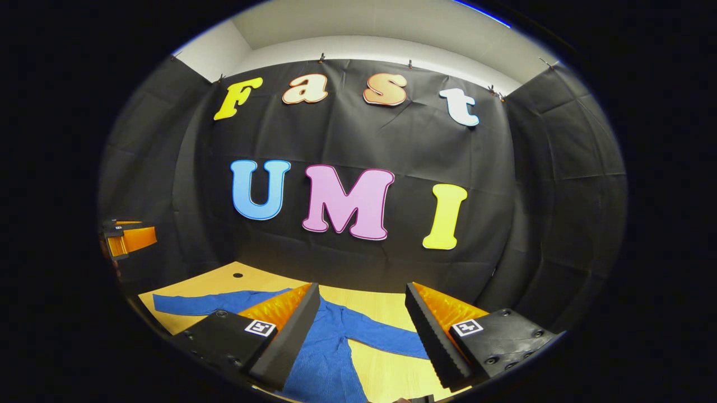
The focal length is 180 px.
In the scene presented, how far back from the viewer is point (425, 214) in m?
0.701

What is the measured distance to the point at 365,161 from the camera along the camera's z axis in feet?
2.293

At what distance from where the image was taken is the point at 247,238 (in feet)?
2.543

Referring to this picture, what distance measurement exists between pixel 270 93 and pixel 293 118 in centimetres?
28.4

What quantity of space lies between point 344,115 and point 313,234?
605mm

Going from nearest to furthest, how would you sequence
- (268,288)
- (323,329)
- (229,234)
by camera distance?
1. (323,329)
2. (268,288)
3. (229,234)

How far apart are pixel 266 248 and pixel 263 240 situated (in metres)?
0.047

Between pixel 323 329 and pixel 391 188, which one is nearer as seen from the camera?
pixel 323 329

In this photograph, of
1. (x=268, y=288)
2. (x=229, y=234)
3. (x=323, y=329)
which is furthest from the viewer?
(x=229, y=234)

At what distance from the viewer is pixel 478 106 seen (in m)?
0.681

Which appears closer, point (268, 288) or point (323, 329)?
point (323, 329)

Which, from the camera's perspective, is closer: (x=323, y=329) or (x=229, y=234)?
(x=323, y=329)

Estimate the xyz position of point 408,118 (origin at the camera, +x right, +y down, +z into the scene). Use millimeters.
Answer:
(218, -445, 697)

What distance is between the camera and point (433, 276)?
72.9cm

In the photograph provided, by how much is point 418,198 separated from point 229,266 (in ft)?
3.401

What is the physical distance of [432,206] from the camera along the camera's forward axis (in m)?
0.699

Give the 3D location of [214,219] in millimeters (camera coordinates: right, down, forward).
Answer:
(-816, 84, 771)

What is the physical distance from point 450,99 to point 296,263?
1.226m

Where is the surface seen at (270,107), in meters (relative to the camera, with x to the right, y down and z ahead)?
(-0.455, -0.573, 0.711)

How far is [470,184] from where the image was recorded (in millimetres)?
695

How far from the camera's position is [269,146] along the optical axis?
0.725 meters

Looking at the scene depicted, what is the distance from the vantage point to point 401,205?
2.310 feet

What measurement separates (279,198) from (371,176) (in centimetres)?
41.3
